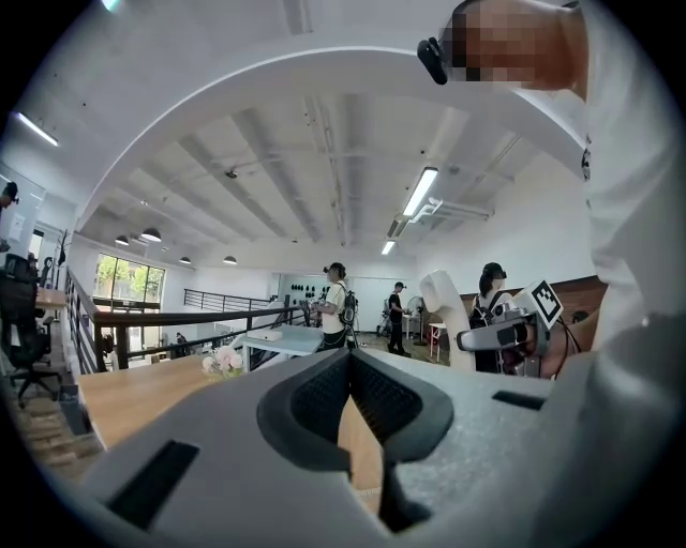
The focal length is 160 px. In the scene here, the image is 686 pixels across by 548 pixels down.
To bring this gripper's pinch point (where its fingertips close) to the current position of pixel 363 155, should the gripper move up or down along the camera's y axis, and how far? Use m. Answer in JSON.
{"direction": "up", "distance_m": 1.586}

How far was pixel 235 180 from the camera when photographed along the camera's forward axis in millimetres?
3139

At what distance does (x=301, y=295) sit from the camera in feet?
19.383

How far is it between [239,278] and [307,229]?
355.4 cm

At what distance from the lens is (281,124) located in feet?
6.062

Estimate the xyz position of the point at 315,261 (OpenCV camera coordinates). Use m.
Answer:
(-1.081, -0.293, 6.017)

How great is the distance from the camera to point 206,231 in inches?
201.27

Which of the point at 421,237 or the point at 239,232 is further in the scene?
the point at 239,232

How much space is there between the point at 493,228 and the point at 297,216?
465.5 centimetres

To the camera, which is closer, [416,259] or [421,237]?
[421,237]

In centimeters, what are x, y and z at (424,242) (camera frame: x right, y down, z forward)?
(261.5, -87.9, 489.6)

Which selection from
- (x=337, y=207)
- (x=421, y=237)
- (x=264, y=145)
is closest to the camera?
(x=264, y=145)

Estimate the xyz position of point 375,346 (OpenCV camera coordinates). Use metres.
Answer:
(0.858, 2.115, 4.145)

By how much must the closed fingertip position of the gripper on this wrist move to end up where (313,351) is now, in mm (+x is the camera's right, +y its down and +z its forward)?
(-296, 718, 1292)

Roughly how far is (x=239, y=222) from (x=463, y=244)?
6923 millimetres

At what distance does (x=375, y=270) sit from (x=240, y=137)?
212.58 inches

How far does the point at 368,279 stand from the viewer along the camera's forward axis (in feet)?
19.344

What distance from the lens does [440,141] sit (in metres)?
1.615

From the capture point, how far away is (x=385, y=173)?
8.706ft

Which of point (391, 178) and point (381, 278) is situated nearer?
point (391, 178)

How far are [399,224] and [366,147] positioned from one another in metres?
1.591

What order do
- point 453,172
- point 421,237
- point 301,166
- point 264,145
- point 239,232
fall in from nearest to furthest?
point 453,172
point 264,145
point 301,166
point 421,237
point 239,232

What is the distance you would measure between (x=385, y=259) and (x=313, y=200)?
3415mm

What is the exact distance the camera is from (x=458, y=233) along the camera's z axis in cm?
345.4

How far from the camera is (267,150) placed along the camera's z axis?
2330 mm

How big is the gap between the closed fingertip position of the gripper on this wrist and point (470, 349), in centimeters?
15.9

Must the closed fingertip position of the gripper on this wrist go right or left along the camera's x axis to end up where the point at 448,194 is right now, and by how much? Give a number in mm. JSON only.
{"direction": "right", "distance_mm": 2017}
